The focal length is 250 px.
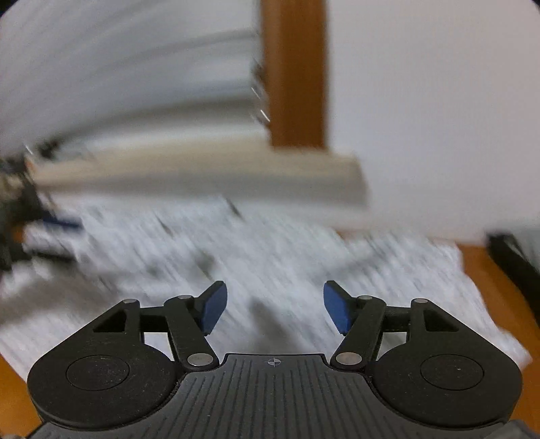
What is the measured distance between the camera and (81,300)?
223 mm

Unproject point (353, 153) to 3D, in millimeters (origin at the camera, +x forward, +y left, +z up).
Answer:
(306, -101, 90)

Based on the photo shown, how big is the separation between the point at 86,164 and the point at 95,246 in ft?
0.67

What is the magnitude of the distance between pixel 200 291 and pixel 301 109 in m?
0.24

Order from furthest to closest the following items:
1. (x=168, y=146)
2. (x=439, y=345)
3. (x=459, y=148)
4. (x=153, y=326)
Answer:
(x=168, y=146)
(x=459, y=148)
(x=153, y=326)
(x=439, y=345)

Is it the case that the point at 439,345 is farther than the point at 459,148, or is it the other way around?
the point at 459,148

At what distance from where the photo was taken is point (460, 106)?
0.775 ft

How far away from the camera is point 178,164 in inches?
13.16

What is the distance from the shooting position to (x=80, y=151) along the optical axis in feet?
1.61

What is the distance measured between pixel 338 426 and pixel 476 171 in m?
0.37

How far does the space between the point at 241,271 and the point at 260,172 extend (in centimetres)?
12.4

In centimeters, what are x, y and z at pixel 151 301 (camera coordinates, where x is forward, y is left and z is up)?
(23.0, 12.5, -7.8)

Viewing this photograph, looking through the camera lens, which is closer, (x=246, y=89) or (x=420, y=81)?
(x=420, y=81)

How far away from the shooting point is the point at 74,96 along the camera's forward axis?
1.421 feet

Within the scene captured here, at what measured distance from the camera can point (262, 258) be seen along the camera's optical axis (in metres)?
0.29

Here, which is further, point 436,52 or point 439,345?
point 436,52

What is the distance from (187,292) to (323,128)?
245 millimetres

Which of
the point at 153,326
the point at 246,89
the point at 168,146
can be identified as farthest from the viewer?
the point at 168,146

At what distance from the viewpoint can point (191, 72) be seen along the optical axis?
0.37 m

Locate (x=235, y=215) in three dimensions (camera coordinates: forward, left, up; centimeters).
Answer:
(37.2, 5.7, 1.3)

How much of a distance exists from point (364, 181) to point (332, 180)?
0.06 metres

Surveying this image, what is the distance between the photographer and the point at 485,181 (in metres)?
0.27

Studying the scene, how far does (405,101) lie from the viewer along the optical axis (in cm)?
25.6
